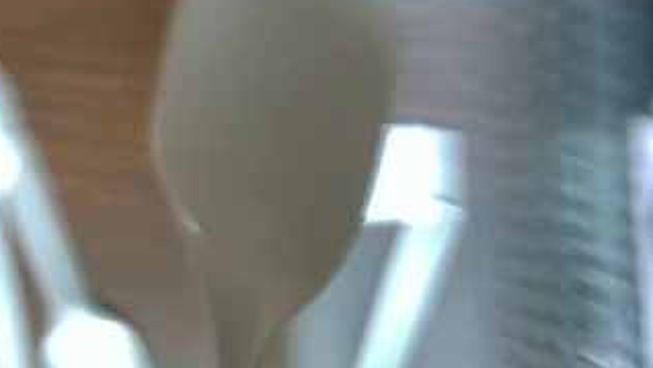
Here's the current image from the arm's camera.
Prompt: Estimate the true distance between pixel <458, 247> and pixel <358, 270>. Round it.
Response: 5 cm

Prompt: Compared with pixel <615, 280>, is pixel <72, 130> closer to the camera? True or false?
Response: True

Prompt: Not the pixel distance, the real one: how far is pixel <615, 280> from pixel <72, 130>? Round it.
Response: 28 cm

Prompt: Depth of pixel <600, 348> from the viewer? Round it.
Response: 36 cm

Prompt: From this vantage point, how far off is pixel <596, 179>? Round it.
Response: 36 cm

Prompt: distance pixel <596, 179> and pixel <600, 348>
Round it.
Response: 9 cm

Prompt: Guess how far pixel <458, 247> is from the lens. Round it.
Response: 35 cm

